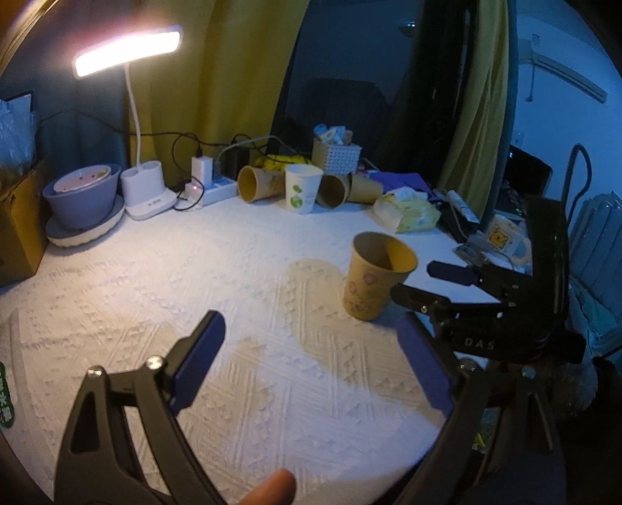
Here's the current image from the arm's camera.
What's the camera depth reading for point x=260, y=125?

475 millimetres

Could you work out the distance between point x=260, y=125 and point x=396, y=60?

803 millimetres

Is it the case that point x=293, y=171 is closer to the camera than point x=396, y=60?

Yes

